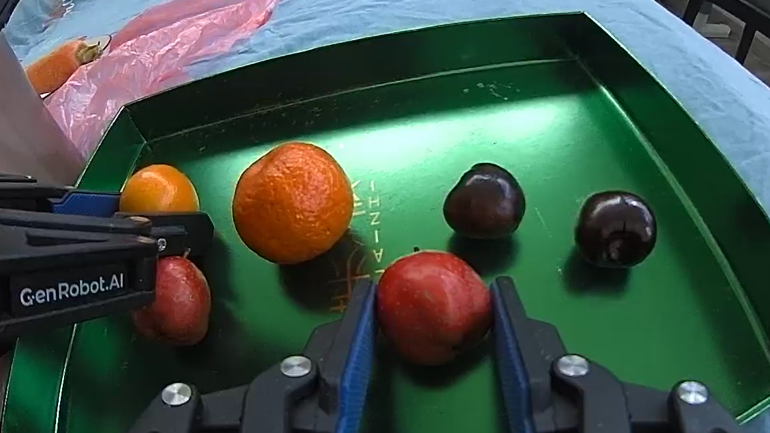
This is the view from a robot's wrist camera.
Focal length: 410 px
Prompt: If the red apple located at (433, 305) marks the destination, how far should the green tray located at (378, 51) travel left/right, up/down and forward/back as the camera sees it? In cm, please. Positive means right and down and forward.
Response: [3.1, 10.7, -11.2]

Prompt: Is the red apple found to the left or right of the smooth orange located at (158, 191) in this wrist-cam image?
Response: right

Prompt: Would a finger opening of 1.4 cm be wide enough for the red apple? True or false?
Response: False

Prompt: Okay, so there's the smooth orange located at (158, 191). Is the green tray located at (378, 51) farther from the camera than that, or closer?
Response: farther

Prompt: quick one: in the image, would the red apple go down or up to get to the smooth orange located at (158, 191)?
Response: up

